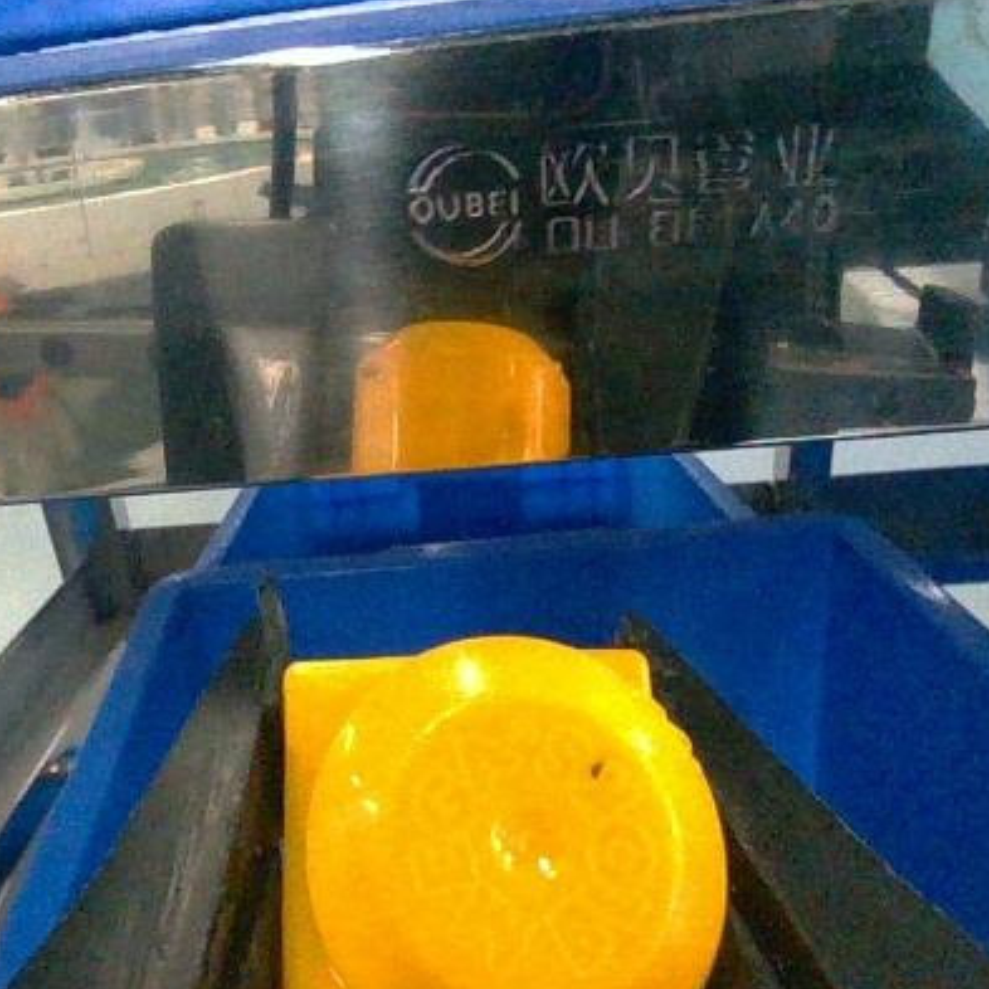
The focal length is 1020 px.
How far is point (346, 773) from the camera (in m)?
0.071
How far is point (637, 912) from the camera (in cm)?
7.1
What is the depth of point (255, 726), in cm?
7.4
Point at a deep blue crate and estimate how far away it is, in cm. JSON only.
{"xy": [333, 519], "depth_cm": 81.5}
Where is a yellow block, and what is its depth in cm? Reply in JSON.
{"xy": [507, 846], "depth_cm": 6.6}
